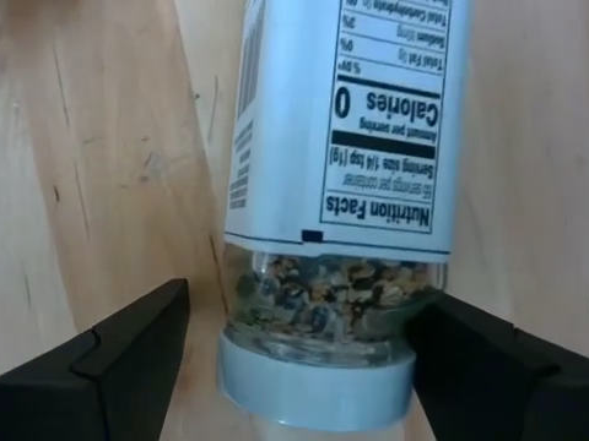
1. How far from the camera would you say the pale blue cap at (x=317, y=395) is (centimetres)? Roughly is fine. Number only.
7
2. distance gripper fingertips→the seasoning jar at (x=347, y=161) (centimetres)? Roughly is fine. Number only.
5
